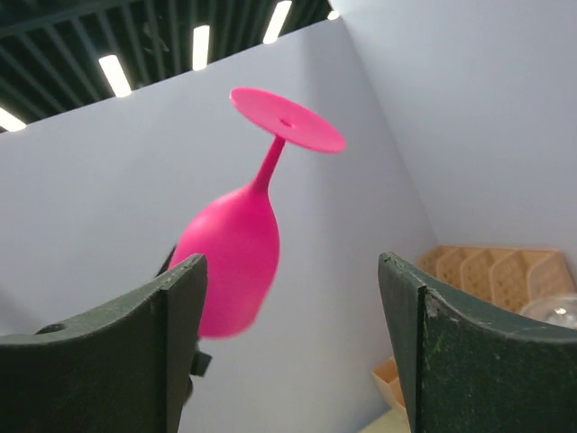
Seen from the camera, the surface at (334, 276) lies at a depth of 86.7 cm.
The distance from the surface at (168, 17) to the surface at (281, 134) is 307.4 cm.
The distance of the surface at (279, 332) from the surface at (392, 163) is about 50.6 cm.
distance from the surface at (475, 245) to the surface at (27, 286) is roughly 97.4 cm
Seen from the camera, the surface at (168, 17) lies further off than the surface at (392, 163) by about 177.1 cm.
